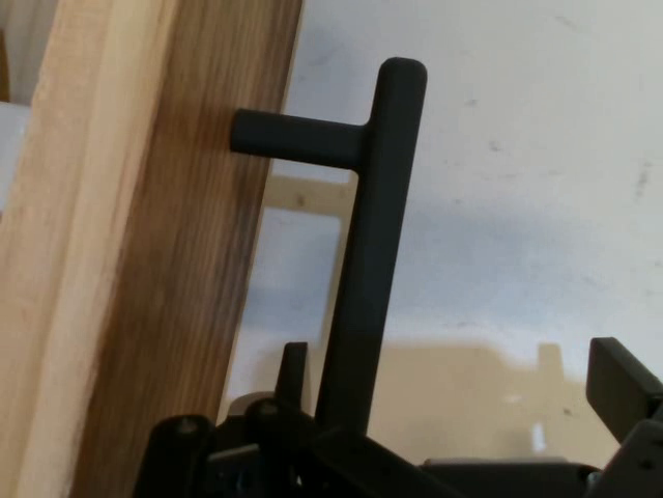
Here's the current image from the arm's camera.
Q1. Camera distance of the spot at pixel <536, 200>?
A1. roughly 9.7 inches

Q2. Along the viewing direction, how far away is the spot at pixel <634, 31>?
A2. roughly 10.0 inches

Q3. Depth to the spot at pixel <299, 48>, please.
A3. roughly 10.6 inches

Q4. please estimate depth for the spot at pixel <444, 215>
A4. roughly 9.8 inches

